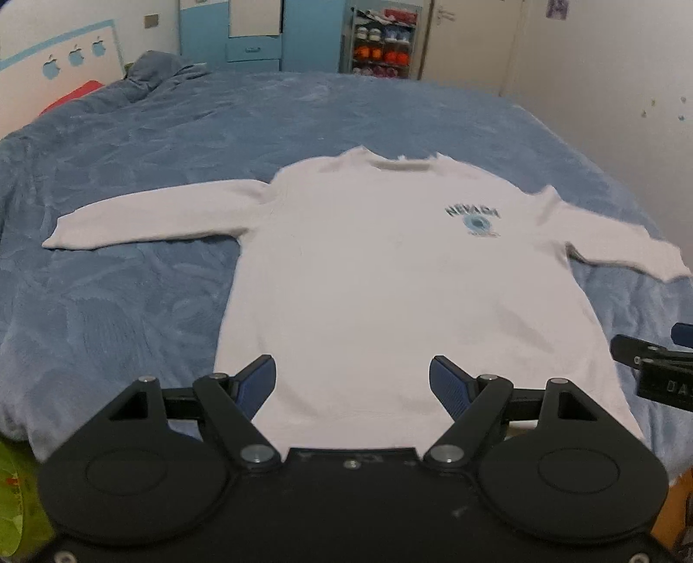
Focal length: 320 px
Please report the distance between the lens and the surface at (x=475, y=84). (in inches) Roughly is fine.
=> ~92 in.
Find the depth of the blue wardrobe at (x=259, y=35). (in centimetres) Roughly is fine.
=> ~166 cm.
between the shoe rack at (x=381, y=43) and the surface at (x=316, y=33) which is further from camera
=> The shoe rack at (x=381, y=43).
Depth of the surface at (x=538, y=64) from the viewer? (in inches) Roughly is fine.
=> ~74 in.
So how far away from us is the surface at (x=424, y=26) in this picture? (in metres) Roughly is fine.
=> ~1.97 m.
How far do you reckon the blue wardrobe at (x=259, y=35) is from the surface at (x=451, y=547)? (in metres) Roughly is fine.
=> ~2.49 m.
